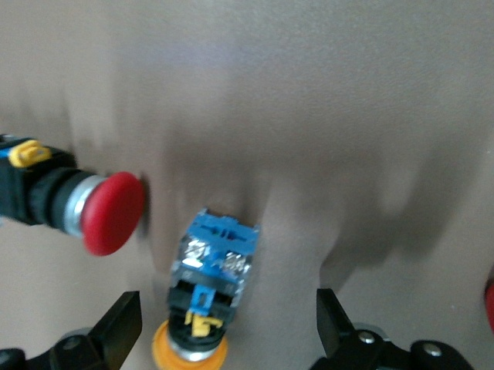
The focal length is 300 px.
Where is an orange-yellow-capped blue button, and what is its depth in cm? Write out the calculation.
Location: (209, 285)
Edges: (170, 285), (238, 305)
Span in the image = √((238 - 170)² + (305 - 285)²) = 71 px
Actual span ≈ 2.9 cm
Depth = focal length × actual span / span in the image = 300 × 2.9 / 71 = 12.3 cm
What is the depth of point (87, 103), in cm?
13.6
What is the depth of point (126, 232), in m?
0.137
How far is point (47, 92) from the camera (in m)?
0.137
